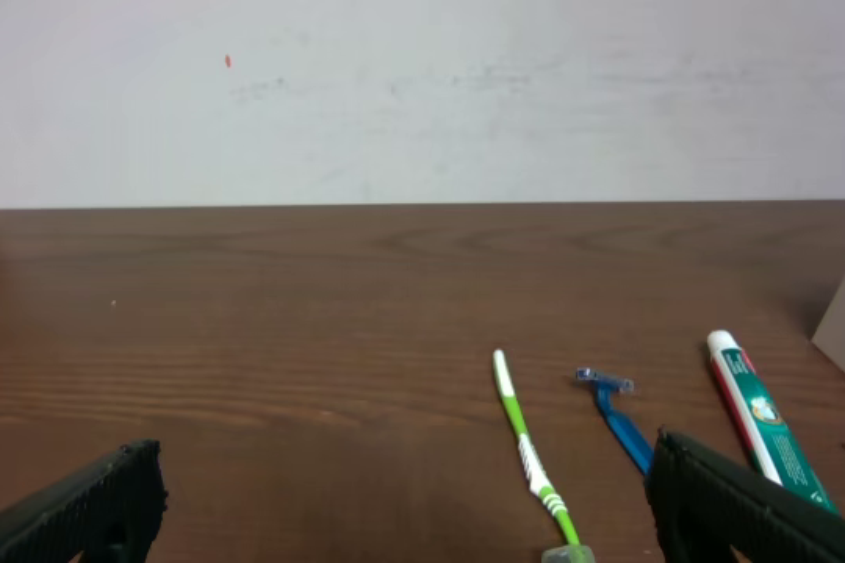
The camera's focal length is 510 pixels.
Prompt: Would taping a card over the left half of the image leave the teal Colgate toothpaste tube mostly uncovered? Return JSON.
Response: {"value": "yes"}

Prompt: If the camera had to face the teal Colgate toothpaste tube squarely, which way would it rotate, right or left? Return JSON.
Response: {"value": "right"}

